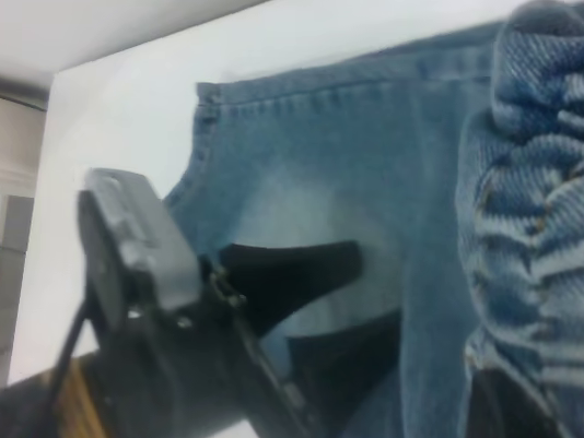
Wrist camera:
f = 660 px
Operator: How much distance separates the camera from the spot at pixel column 39, row 345? Give it in millimetres. Format: JSON
Robot: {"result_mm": 849}
Operator: Camera distance of the spot at pixel column 345, row 47? Give it in millimetres. Format: JSON
Robot: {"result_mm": 414}
Operator: Between the spot at pixel column 456, row 31 and the spot at pixel column 57, row 204, which is further from where the shot was taken? Format: JSON
Robot: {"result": "spot at pixel column 57, row 204"}
Operator: how far away is the spot at pixel column 359, row 51 from the camera in this shot
Give it in millimetres. Format: JSON
Robot: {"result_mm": 401}
Operator: Distance to the spot at pixel column 225, row 20 exceeds distance to the spot at pixel column 422, row 57 by how much? Give it in millimetres. Format: JSON
Robot: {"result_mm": 190}
Operator: What's the 3D distance the spot at pixel column 57, row 204 to the spot at pixel column 39, row 345? Give it in millimetres. Format: JSON
Robot: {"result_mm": 181}
